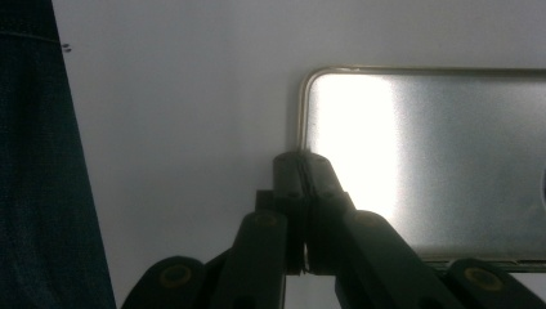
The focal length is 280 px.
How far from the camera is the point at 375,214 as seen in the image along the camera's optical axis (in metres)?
0.071

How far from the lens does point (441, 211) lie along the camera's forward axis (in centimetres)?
12.2

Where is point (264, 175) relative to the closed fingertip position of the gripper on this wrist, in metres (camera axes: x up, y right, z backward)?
(-0.002, -0.012, -0.004)

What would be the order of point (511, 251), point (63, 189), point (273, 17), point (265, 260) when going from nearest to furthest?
point (265, 260) → point (273, 17) → point (511, 251) → point (63, 189)

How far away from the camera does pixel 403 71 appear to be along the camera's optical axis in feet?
0.356

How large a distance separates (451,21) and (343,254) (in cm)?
9.8

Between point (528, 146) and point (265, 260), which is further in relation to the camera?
point (528, 146)

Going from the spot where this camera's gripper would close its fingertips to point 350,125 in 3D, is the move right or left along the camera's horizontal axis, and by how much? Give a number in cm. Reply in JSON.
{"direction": "right", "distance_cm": 2.3}

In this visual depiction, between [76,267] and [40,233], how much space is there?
0.028m

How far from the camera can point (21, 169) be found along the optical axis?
0.505ft

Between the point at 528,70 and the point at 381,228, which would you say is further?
the point at 528,70

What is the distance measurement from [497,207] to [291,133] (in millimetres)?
98

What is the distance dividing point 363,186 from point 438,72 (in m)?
0.053

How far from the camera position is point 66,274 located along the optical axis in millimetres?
169

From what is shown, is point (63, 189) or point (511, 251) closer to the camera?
point (511, 251)

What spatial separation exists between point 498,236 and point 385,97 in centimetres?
8.5

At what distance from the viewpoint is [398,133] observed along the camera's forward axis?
114 millimetres

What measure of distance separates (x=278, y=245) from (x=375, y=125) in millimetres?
73

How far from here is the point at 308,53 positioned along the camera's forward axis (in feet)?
0.348

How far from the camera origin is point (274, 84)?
10.8cm

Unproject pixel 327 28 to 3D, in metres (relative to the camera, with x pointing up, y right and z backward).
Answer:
(0.047, 0.021, -0.104)

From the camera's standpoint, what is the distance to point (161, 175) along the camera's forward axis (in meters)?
0.115

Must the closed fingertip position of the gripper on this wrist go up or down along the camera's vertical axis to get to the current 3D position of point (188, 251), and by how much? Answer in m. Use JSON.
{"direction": "down", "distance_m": 0.036}

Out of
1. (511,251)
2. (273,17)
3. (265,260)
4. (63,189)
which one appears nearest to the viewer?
(265,260)

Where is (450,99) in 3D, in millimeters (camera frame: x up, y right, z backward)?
(22, 71, -112)

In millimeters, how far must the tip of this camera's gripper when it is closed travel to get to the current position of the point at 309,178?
28

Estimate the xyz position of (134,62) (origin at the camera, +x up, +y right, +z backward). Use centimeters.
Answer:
(3.5, -5.2, -10.5)
